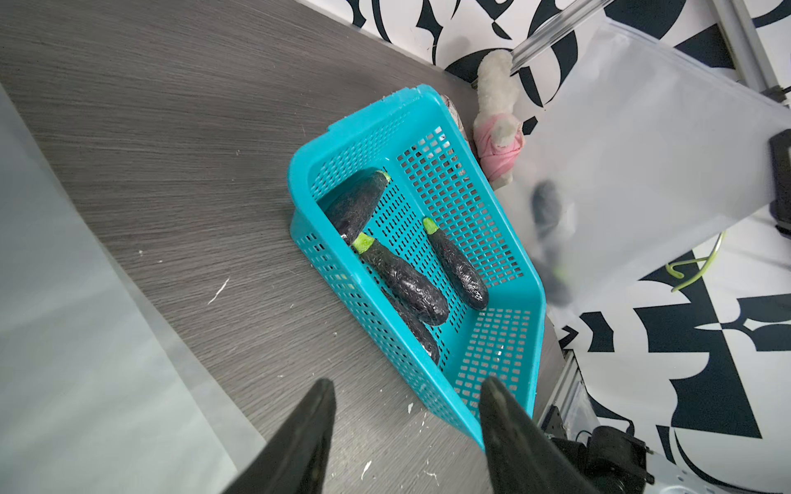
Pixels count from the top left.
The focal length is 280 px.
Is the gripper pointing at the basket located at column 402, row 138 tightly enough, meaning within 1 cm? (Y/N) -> N.
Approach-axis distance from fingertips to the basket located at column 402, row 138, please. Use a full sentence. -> Measured along the approach axis, the fingertips are short of the basket located at column 402, row 138 by 0.331 m.
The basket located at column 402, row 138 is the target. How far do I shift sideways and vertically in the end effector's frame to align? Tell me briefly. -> It's 0.001 m to the left and 0.031 m up.
